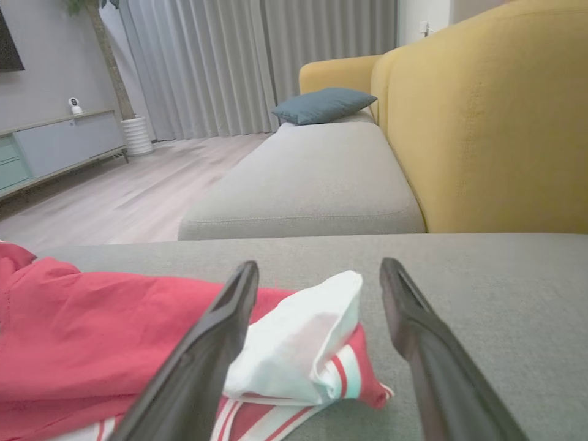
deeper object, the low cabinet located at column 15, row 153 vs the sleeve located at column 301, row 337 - The low cabinet.
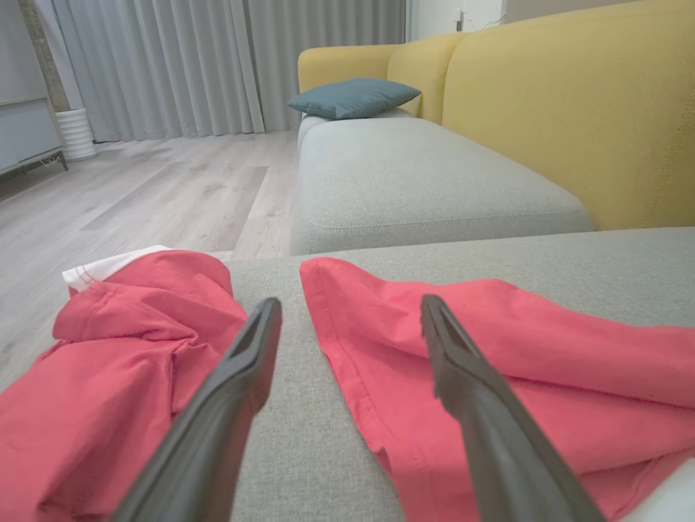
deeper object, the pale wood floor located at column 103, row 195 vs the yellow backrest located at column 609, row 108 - The pale wood floor.
